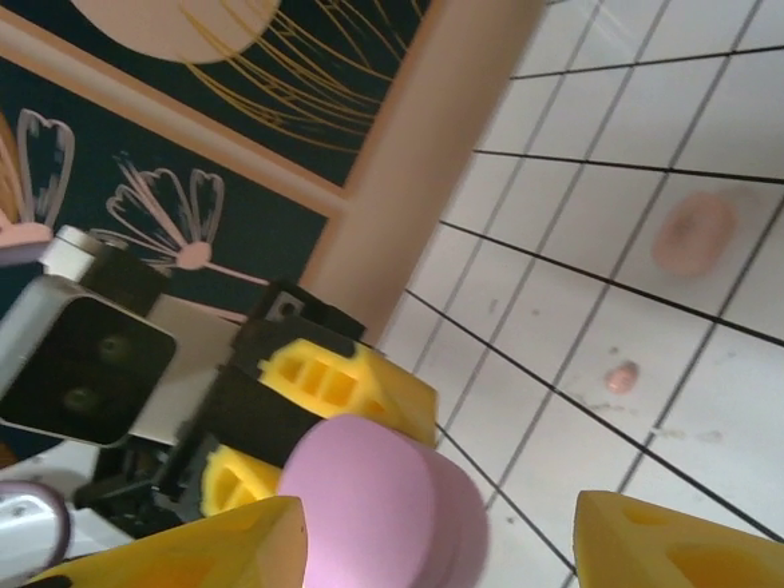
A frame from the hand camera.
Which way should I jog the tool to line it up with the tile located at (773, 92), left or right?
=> right
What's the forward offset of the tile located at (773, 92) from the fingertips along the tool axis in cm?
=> 33.9
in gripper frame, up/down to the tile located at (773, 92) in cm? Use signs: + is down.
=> -5.5
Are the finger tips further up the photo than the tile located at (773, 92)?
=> no
